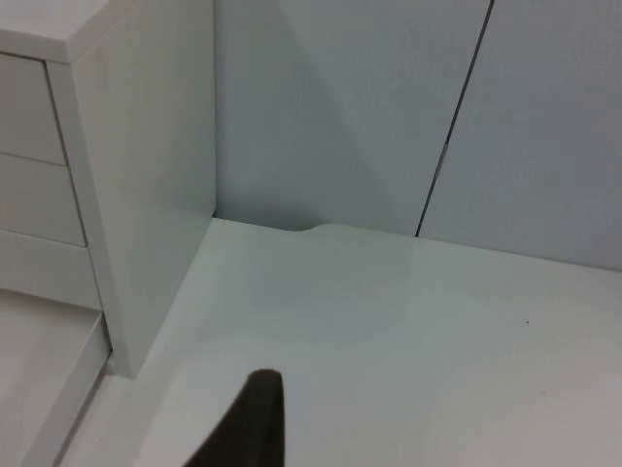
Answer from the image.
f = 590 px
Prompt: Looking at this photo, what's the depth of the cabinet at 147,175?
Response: Approximately 48.9 cm.

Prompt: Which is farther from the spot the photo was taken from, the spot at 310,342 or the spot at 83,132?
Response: Farther: the spot at 310,342

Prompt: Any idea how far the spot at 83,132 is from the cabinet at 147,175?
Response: Just about 12.0 cm.

